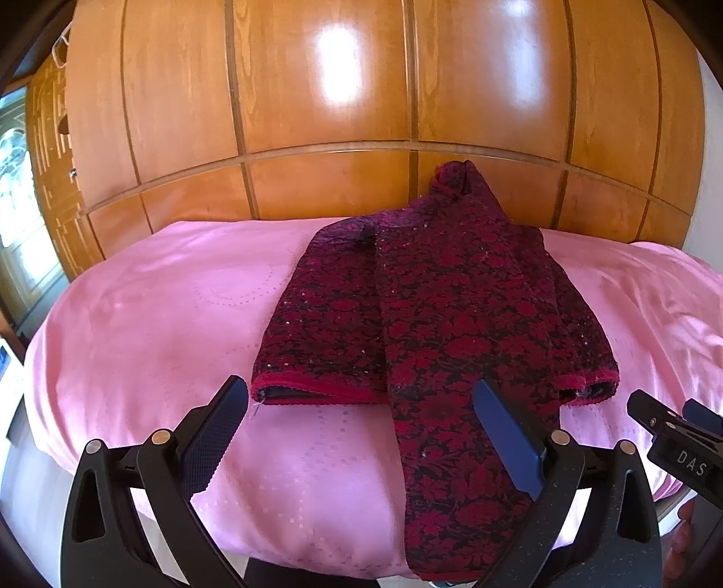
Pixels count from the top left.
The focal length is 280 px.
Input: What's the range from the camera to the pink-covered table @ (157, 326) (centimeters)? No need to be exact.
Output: 28 cm
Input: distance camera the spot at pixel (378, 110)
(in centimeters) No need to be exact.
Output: 49 cm
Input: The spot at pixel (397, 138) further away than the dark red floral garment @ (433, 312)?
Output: yes
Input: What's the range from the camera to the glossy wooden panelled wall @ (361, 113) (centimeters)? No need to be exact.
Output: 49 cm
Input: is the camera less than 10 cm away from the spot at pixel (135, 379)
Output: no
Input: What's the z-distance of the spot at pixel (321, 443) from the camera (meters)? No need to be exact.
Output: 0.20 m
